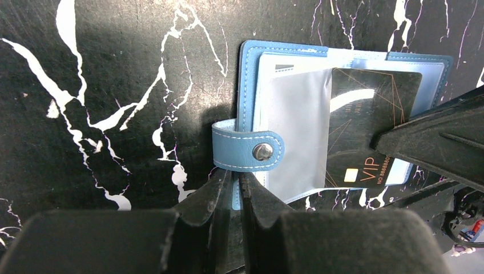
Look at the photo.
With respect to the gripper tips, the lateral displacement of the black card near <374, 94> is 89 millimeters to the right.
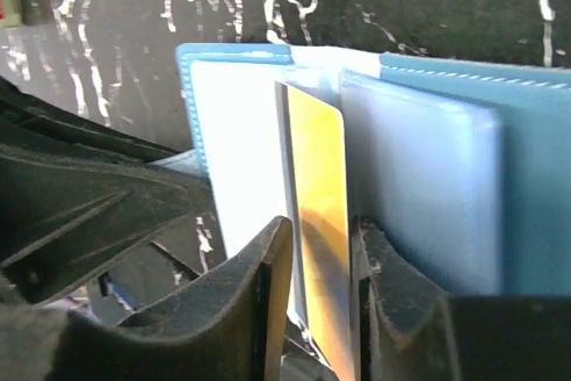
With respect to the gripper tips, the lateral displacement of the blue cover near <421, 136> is 26 millimeters to the right.
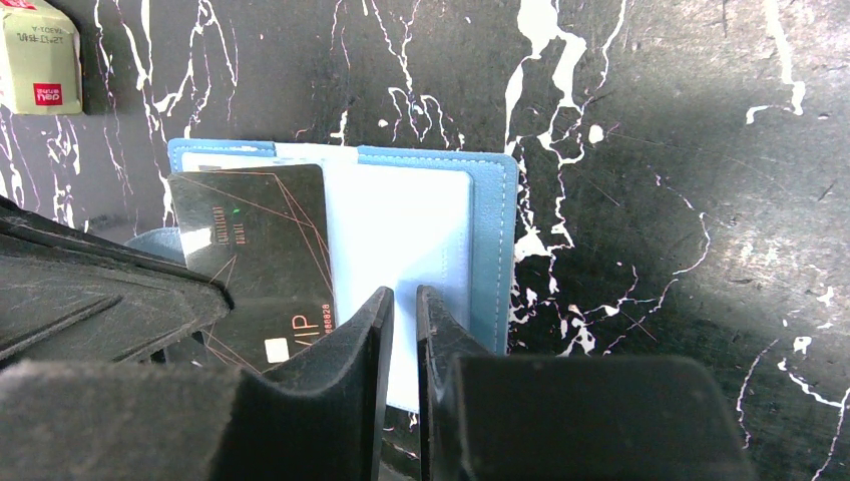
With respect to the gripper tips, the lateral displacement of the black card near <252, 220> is 58 millimeters to the left.
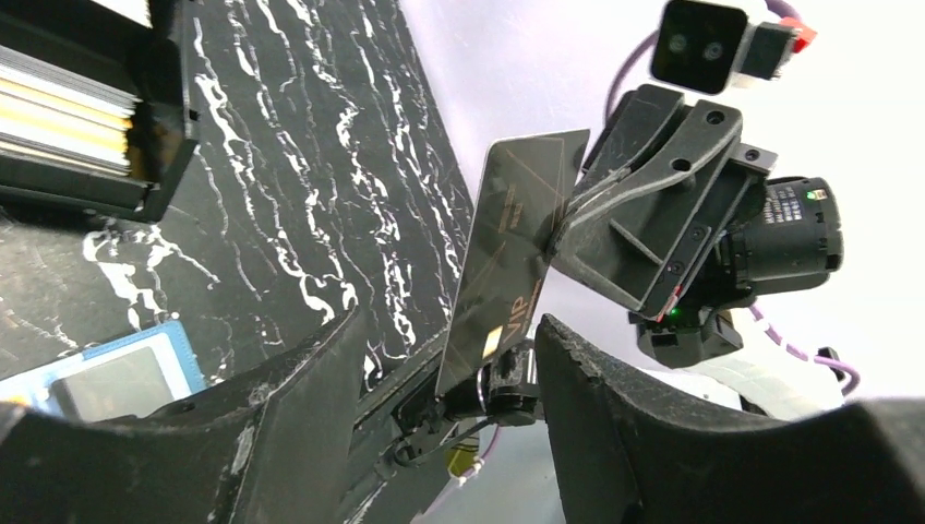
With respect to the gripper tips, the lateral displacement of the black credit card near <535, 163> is 26 millimeters to the right.
